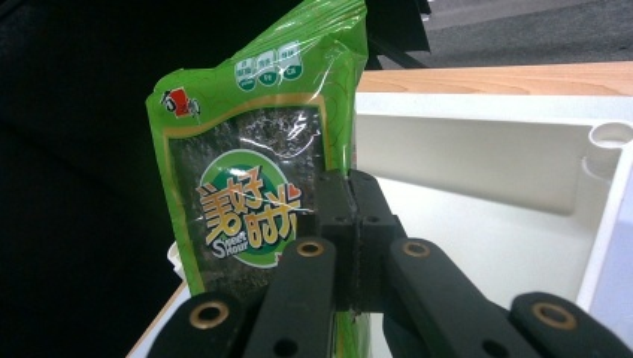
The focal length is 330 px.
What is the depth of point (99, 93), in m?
0.870
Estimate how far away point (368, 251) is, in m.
0.081
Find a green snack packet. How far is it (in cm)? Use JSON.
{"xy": [251, 117], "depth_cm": 12.5}
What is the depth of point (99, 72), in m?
0.857
